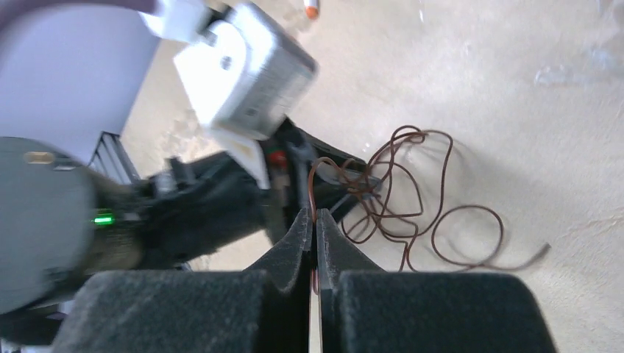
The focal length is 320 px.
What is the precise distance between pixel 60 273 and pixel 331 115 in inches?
9.77

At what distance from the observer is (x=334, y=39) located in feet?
1.040

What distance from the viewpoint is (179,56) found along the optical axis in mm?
141

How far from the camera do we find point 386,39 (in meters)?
0.282

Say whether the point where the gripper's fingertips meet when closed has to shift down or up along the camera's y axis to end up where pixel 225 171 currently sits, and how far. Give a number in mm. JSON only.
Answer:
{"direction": "up", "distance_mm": 21}

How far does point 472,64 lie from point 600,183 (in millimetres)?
115

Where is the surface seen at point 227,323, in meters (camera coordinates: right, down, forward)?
(-0.009, 0.014, 0.031)

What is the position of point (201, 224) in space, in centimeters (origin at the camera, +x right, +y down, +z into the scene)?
(-6.4, 2.4, 17.5)

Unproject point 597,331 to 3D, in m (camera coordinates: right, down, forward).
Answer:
(0.160, 0.085, 0.181)

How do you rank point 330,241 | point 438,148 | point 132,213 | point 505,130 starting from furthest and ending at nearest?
1. point 438,148
2. point 505,130
3. point 132,213
4. point 330,241

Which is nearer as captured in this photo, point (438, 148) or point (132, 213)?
point (132, 213)

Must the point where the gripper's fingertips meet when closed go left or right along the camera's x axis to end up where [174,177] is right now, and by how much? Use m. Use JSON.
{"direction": "left", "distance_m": 0.078}

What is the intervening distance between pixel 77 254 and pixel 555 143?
25.5 centimetres

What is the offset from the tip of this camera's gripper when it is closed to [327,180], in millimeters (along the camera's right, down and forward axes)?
(8, -16, 52)

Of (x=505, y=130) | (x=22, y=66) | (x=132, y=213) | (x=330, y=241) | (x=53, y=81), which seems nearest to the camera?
(x=330, y=241)

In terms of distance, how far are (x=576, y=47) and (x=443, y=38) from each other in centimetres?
8.8

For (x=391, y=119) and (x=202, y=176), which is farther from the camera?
(x=391, y=119)

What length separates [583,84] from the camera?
7.77 inches

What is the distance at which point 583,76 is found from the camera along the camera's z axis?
0.197 m

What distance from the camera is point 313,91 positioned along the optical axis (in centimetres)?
32.6

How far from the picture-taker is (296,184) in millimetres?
179

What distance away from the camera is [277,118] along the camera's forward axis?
142 mm

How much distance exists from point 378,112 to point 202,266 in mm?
286

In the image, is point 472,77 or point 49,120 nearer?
point 472,77

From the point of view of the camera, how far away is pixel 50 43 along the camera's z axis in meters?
0.490

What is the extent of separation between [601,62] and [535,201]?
0.093m

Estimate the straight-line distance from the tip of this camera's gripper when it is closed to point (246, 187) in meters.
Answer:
0.050
